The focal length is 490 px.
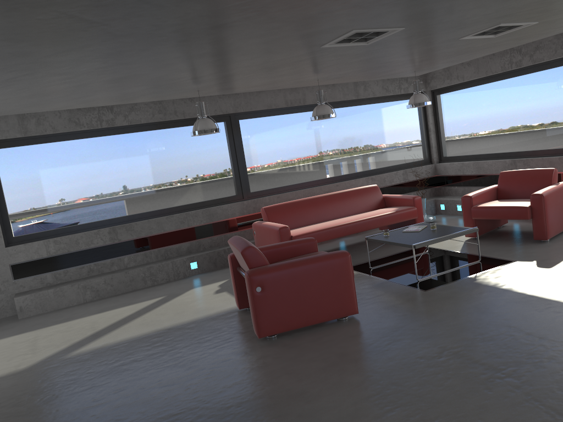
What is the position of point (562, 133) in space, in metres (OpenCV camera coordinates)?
(4.43, -1.23, 7.70)

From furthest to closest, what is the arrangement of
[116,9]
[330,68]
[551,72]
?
1. [551,72]
2. [330,68]
3. [116,9]

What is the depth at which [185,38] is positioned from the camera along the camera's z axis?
360 centimetres

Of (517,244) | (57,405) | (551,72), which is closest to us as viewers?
(57,405)

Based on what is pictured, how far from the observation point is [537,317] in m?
4.15

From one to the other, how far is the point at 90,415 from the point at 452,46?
545 centimetres

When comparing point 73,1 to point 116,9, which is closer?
point 73,1

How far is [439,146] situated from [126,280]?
665 cm

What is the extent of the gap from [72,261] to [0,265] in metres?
0.93

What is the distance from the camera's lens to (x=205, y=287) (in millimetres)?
6812

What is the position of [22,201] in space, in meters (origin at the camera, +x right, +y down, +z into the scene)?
(-3.73, -0.14, 7.02)

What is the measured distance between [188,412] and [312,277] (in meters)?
1.68

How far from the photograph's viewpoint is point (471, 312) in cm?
447

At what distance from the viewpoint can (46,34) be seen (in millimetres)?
2994

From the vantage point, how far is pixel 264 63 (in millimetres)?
5093

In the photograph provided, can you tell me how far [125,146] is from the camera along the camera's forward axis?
759cm

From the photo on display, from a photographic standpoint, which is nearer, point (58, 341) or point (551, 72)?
point (58, 341)

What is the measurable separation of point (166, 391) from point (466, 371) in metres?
2.26

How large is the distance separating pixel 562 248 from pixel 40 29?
6.04 metres

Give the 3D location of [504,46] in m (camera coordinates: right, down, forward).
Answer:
(3.00, -2.21, 6.55)

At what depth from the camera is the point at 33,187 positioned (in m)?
7.07

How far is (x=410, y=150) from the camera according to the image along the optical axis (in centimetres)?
999
